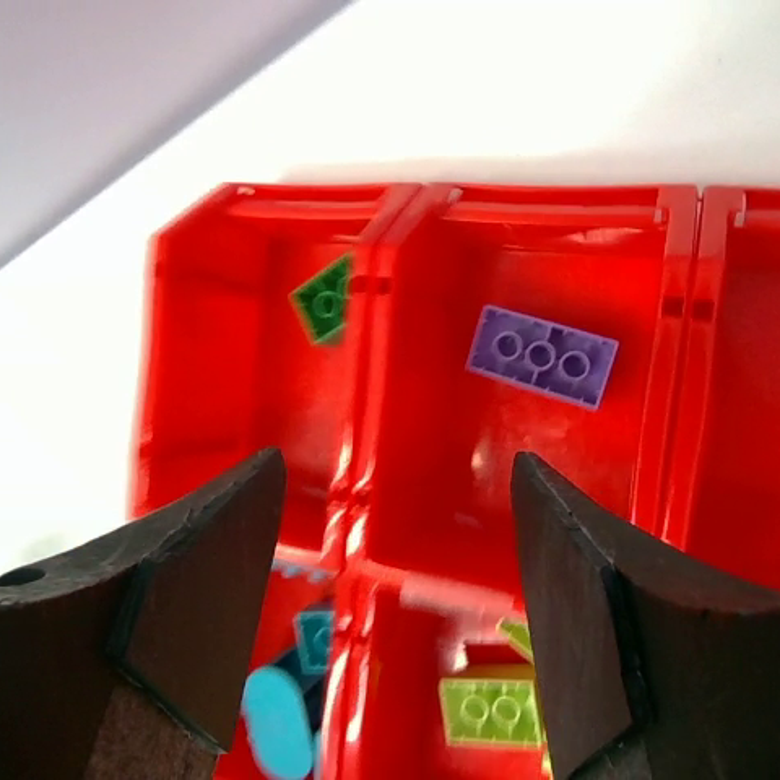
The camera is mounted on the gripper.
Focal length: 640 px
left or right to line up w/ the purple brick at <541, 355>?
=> right
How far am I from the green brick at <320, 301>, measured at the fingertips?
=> about 0.196 metres
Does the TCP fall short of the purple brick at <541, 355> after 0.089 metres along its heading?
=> yes
